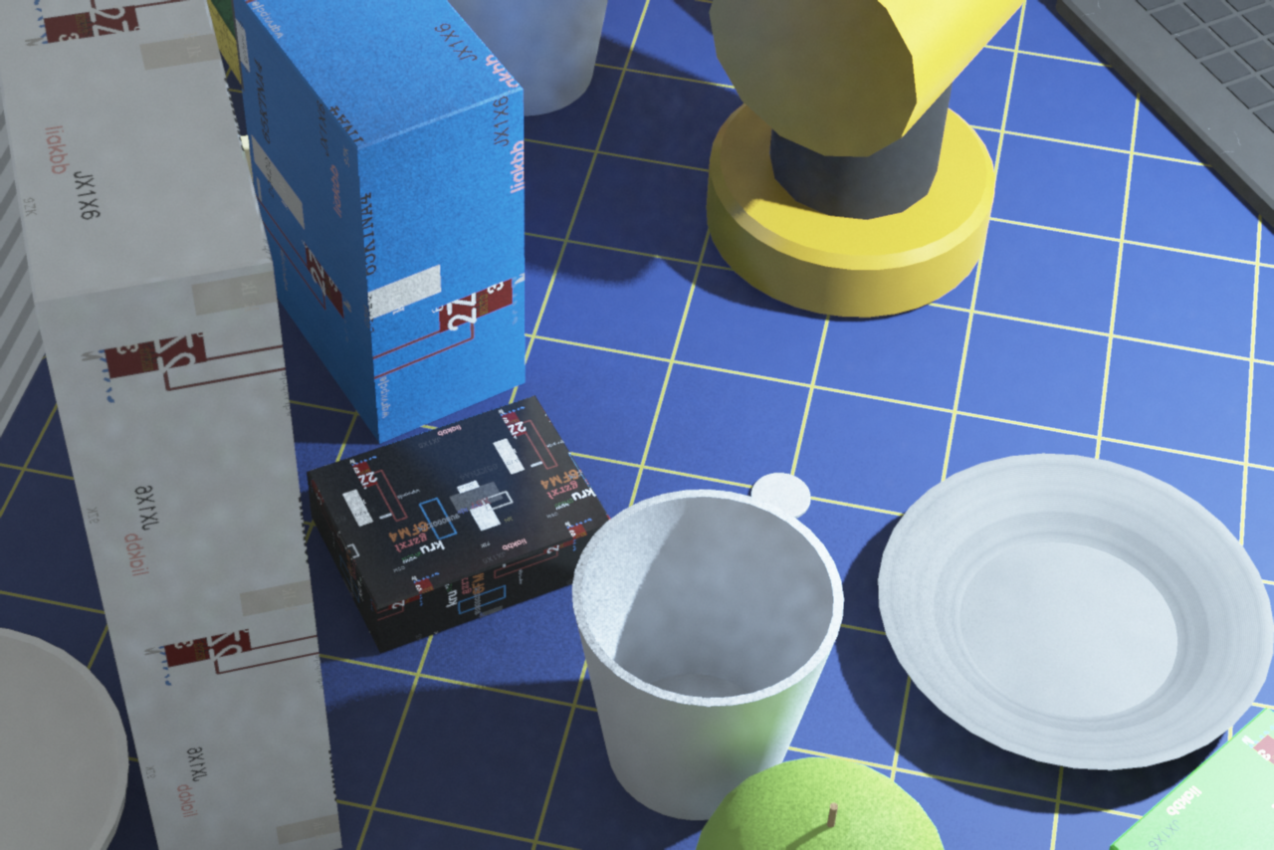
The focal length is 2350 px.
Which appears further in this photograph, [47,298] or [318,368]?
[318,368]

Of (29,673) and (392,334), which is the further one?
(392,334)

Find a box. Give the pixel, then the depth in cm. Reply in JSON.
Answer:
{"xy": [389, 198], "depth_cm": 82.2}

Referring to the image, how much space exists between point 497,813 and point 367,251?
20.2cm

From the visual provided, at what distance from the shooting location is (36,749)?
2.646 ft

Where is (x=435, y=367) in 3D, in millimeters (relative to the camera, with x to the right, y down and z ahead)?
(-77, -22, 899)

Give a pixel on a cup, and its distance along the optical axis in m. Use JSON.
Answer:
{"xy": [703, 634], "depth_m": 0.827}

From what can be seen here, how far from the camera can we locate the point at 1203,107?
1042 mm

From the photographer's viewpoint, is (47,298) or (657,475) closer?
(47,298)

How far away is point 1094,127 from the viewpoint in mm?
1049

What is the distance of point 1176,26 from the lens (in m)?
1.077

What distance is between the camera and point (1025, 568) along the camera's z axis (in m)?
0.876

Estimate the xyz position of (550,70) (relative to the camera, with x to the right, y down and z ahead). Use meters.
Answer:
(-0.037, -0.154, 1.021)

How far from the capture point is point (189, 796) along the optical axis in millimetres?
746

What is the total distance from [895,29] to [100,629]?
36.0 centimetres

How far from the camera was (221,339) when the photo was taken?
601mm

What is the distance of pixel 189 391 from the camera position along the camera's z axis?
0.611 m

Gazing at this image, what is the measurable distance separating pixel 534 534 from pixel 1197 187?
0.361 metres

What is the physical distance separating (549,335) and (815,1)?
0.180 m
